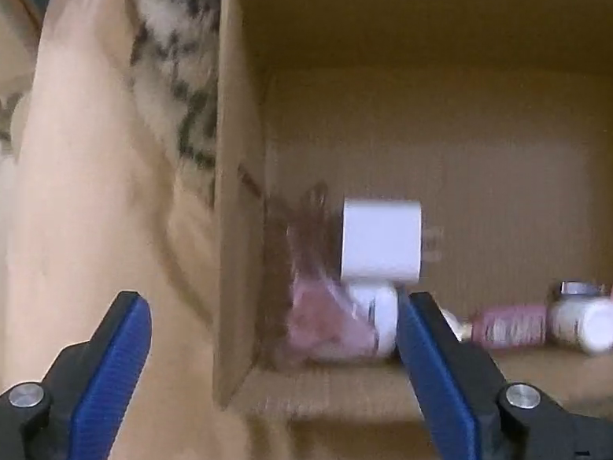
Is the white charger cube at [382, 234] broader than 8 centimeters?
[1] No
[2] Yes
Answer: [1] No
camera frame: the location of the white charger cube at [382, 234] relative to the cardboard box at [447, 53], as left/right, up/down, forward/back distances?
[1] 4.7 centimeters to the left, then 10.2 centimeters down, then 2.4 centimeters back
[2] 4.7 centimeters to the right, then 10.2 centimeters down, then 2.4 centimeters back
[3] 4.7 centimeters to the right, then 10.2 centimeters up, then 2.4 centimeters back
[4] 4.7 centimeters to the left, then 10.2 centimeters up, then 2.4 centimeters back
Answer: [1] 4.7 centimeters to the left, then 10.2 centimeters down, then 2.4 centimeters back
